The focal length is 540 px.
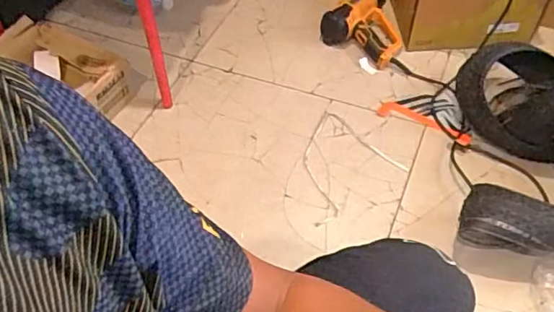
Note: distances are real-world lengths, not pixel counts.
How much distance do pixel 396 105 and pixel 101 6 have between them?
2.767ft

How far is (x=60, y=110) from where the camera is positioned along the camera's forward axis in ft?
0.852

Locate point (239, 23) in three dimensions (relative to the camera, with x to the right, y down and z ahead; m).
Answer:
(-0.100, -0.357, 1.455)

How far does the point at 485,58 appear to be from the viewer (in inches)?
45.30

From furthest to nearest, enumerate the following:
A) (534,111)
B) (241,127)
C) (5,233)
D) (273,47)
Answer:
(273,47) → (241,127) → (534,111) → (5,233)

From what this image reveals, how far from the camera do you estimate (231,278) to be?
1.090 feet

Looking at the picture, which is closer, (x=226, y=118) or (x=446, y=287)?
(x=446, y=287)

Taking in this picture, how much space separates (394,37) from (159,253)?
3.854ft

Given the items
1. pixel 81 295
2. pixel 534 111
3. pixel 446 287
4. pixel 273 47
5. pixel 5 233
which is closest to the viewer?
pixel 5 233

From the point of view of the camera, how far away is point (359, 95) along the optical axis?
4.197 feet

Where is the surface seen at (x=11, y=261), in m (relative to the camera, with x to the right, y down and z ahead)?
(-0.111, 0.044, 0.225)

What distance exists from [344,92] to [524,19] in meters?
0.460

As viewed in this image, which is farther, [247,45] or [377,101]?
[247,45]

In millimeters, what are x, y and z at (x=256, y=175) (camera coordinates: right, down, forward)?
(-44, 41, 1143)

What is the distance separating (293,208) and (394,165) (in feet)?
0.791

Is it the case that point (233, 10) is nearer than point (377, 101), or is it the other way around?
point (377, 101)

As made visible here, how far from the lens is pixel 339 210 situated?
3.524 feet

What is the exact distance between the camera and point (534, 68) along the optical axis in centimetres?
124.8

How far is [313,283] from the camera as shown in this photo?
38.2 cm

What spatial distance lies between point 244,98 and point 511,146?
1.988ft

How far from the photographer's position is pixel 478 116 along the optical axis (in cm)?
116.2

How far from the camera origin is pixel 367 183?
1113 mm
